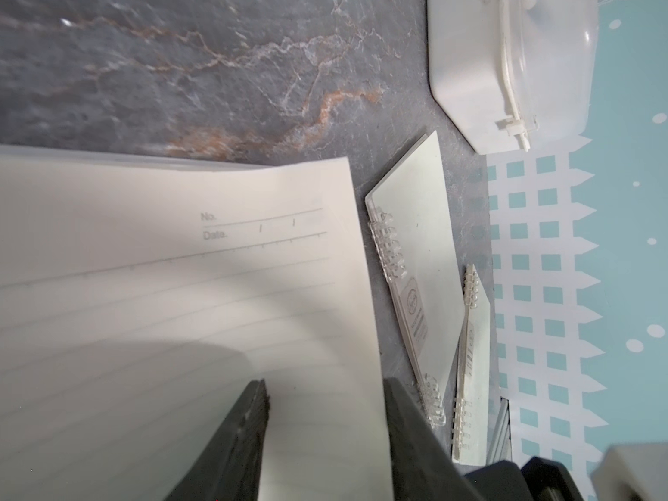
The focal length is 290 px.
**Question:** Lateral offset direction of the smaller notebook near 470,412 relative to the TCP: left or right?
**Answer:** Right

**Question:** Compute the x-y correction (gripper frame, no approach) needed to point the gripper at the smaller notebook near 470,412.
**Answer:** Right 17.7 centimetres, down 23.5 centimetres

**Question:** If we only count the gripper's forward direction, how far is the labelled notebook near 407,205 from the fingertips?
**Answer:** Roughly 15.2 centimetres

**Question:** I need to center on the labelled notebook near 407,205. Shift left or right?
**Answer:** Right

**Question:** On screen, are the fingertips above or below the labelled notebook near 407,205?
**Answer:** Below

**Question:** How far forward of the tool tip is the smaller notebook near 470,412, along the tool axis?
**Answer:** Roughly 15.0 centimetres

